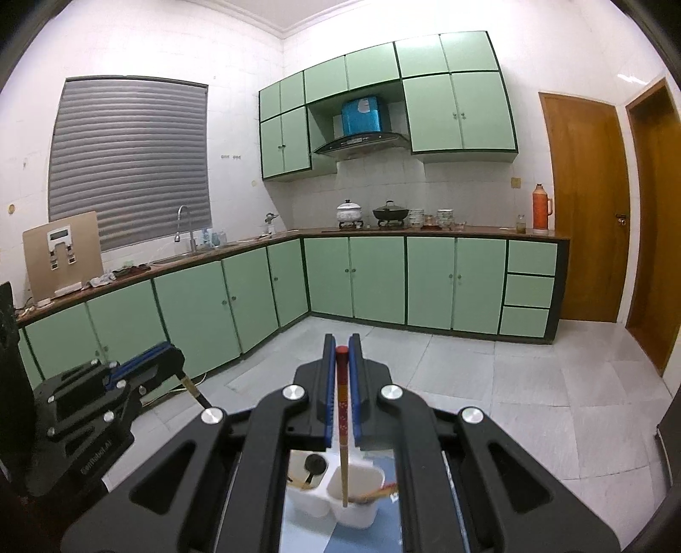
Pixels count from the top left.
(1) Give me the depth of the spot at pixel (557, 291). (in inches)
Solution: Around 52.0 in.
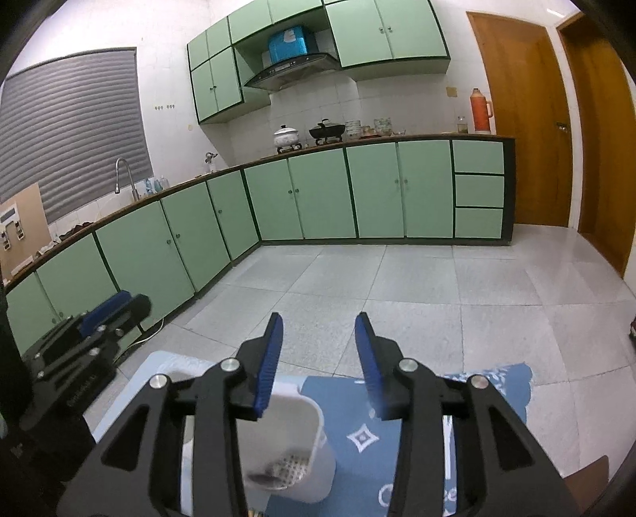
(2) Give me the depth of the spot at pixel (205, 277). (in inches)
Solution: Around 64.5 in.
